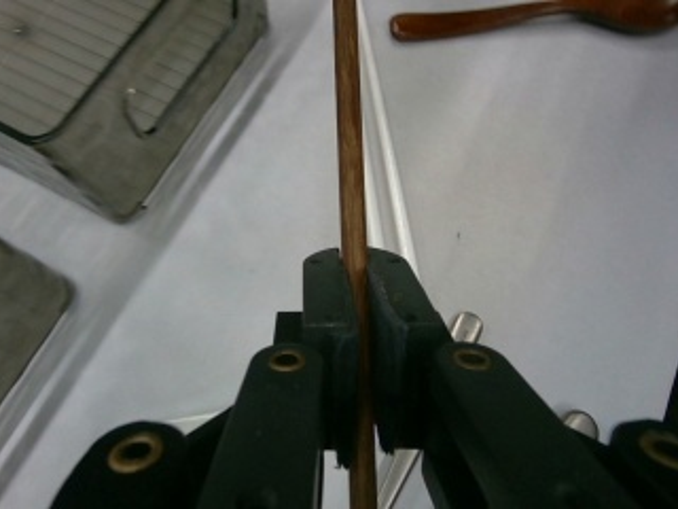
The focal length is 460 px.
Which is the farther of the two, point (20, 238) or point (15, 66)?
point (15, 66)

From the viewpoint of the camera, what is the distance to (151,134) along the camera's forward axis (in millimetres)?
206

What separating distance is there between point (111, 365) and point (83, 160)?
3.63 inches

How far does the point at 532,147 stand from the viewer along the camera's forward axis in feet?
0.818

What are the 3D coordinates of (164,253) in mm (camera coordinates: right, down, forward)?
(-86, -1, 221)

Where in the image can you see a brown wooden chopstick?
(348,128)

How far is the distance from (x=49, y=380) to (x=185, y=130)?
135mm

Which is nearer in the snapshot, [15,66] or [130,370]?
[130,370]

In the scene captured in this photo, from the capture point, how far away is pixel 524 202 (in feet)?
0.782

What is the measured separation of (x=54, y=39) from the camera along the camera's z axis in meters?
0.258

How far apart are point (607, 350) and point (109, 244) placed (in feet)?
0.790

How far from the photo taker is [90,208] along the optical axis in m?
0.221

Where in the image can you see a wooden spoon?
(632, 13)

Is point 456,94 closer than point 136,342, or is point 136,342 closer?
point 136,342

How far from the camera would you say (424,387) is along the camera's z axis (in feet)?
0.252

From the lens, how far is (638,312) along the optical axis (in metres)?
0.222

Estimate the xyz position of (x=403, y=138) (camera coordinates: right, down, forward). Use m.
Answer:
(0.034, -0.062, 0.248)

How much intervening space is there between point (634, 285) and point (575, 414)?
0.071m

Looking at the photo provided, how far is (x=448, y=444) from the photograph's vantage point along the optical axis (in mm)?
68
